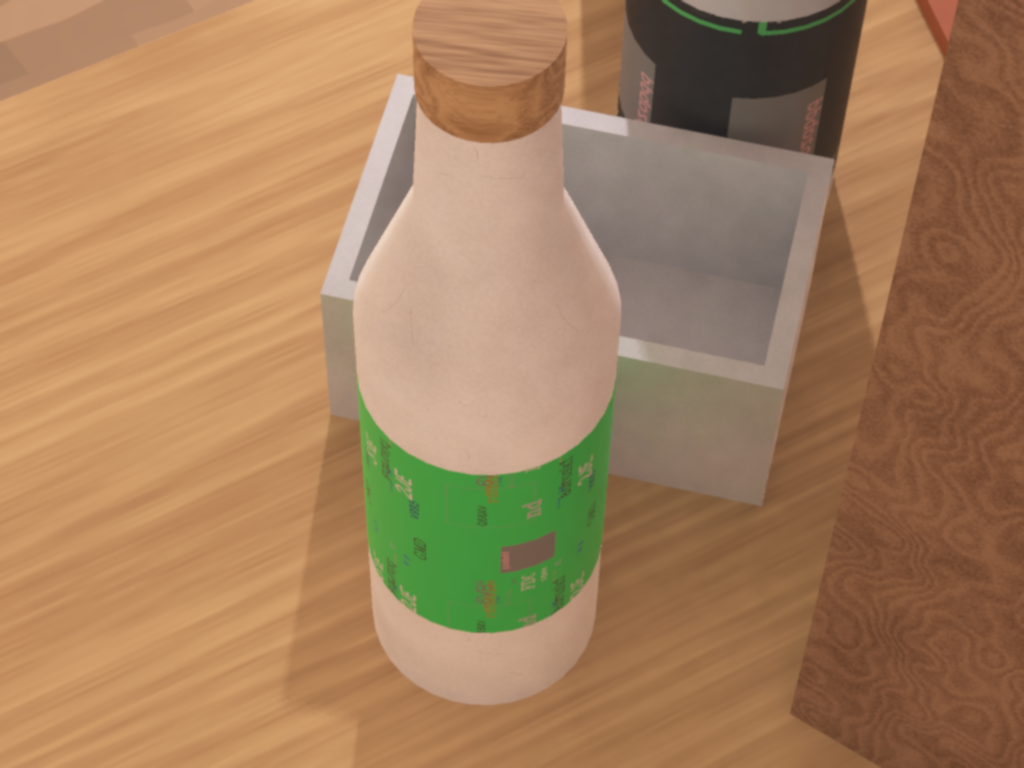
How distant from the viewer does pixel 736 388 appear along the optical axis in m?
0.653

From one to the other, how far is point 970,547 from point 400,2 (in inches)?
12.62

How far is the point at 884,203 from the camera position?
75.7cm

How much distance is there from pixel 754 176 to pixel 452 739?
17.5 centimetres

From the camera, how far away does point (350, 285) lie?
665mm

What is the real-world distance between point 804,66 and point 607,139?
59 millimetres

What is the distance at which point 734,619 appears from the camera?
677mm

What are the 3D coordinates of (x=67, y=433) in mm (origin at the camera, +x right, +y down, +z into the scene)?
(-125, 14, 707)

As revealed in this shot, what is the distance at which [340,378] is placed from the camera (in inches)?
27.37

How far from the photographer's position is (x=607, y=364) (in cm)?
55.9

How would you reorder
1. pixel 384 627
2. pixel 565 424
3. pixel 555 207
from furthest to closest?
1. pixel 384 627
2. pixel 565 424
3. pixel 555 207

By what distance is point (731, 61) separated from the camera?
0.672 meters

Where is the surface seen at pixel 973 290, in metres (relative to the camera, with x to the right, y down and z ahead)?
(0.089, -0.018, 0.489)

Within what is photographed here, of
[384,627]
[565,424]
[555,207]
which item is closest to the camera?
[555,207]

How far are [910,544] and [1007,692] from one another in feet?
0.162

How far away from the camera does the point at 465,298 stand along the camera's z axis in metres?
0.529

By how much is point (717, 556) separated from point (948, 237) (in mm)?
222

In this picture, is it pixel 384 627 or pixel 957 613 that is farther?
pixel 384 627

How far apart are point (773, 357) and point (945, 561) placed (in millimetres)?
105

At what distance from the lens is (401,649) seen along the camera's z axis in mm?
655

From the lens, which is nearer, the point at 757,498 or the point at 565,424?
the point at 565,424

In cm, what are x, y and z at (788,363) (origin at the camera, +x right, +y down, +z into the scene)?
(7.2, -0.5, 65.3)
